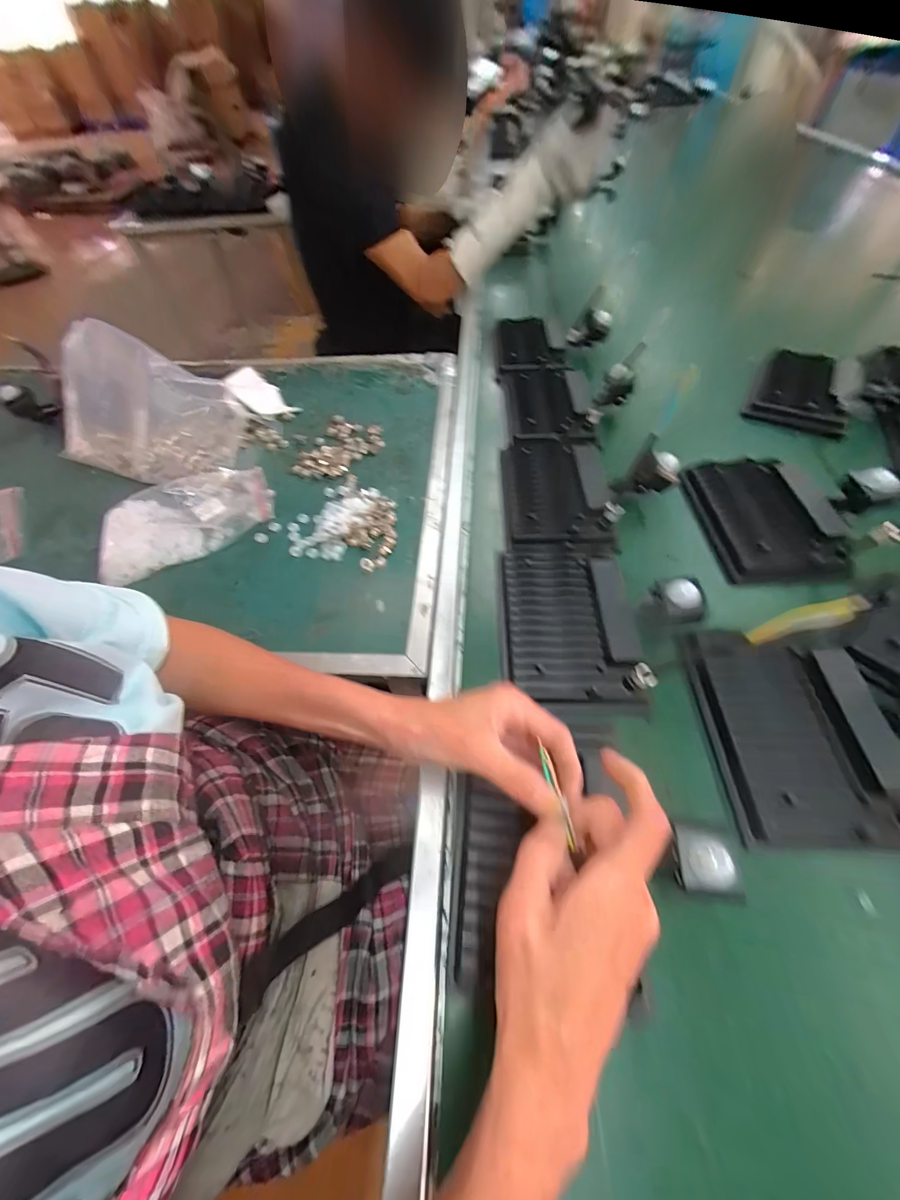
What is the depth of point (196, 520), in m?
0.454
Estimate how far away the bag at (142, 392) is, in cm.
53.1
